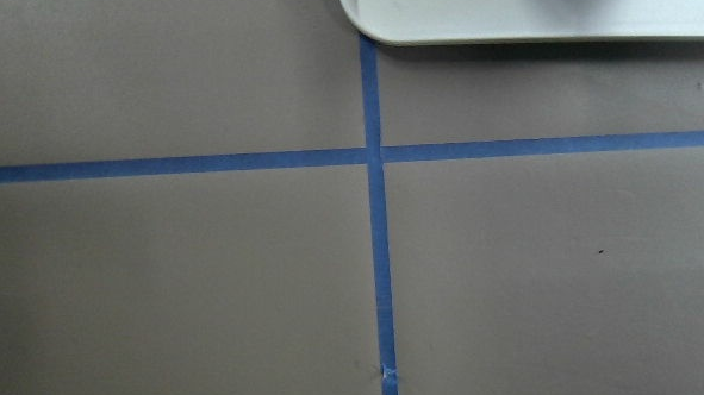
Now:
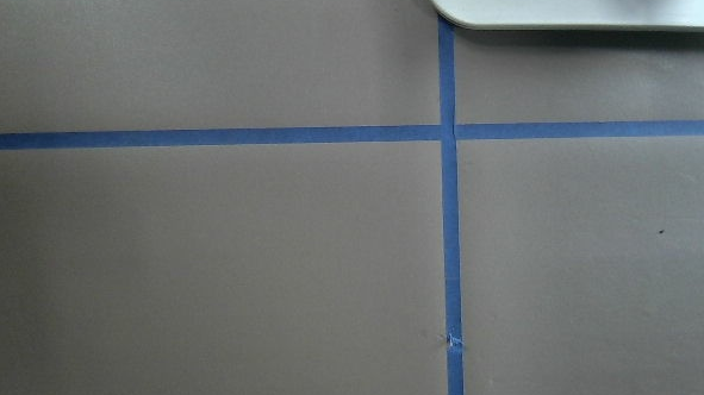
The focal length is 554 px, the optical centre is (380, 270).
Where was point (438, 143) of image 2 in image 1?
[365, 166]
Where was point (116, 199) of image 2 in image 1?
[26, 237]
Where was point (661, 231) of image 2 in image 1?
[601, 251]
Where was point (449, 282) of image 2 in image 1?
[381, 312]
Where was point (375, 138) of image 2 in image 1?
[298, 164]
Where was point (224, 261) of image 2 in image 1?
[143, 298]
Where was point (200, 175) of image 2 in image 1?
[114, 209]
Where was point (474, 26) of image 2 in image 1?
[396, 43]
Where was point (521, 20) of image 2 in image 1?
[446, 35]
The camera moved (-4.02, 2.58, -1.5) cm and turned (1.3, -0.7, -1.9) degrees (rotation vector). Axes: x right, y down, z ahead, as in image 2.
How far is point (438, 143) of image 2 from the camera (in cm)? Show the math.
In image 1: (365, 166)
Lens distortion: small
Without the rotation = (365, 166) rotated by (-1.3, 0.7, 1.9) degrees = (375, 179)
Disparity in x = 375 - 438 = -63 px
Pixels from centre = 375 - 380 = -5 px
Depth = (focal length × move right - pixels from centre × move ahead) / disparity = (554 × (-4.02) - (-5) × (-1.5)) / (-63) = (-2227.08 - 7.5) / (-63) = -2234.58 / (-63) = 35.5 cm
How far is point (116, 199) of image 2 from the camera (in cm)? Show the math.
In image 1: (26, 237)
Lens distortion: small
Without the rotation = (26, 237) rotated by (-1.3, 0.7, 1.9) degrees = (37, 238)
Disparity in x = 37 - 116 = -79 px
Pixels from centre = 37 - 380 = -343 px
Depth = (focal length × move right - pixels from centre × move ahead) / disparity = (554 × (-4.02) - (-343) × (-1.5)) / (-79) = (-2227.08 - 514.5) / (-79) = -2741.58 / (-79) = 34.7 cm
